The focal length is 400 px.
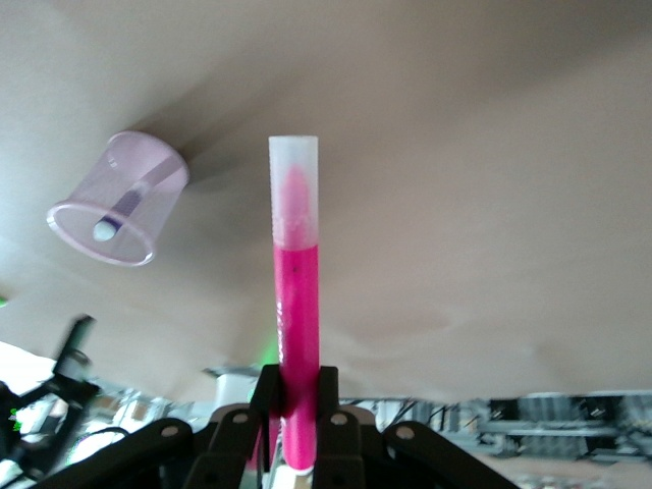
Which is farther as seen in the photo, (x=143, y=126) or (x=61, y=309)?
(x=61, y=309)

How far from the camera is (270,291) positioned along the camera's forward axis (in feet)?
1.937

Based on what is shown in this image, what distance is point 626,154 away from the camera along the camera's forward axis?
301 millimetres

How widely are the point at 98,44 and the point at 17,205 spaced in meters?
0.329

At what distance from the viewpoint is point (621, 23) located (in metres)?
0.232

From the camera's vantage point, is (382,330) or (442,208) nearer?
(442,208)

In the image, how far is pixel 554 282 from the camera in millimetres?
452

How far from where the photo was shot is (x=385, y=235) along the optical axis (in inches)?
17.10

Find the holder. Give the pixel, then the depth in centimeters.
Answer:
(115,199), 33.0 centimeters

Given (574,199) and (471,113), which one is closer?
(471,113)

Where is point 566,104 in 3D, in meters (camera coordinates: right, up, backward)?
(0.169, 0.101, -0.277)

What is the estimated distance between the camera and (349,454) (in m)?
0.097

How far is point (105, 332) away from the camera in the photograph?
90.2 centimetres

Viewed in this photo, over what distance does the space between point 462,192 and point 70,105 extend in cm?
36.7

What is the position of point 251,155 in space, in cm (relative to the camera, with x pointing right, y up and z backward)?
(-7.3, 8.5, -37.1)

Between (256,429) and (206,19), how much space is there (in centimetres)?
27.1

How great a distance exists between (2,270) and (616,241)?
0.924m

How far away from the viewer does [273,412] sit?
136 millimetres

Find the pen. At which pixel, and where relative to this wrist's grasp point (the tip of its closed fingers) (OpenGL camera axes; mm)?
[295, 275], offset (0, 50, 33)
